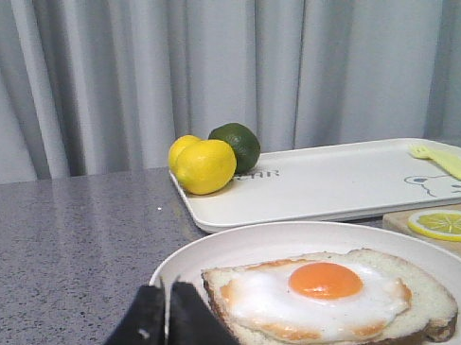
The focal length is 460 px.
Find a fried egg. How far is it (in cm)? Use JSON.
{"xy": [319, 292], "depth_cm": 27.1}
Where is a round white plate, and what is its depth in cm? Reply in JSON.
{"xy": [191, 260], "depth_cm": 34.5}
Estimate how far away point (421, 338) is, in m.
0.247
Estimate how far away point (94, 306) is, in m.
0.334
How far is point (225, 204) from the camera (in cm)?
51.6
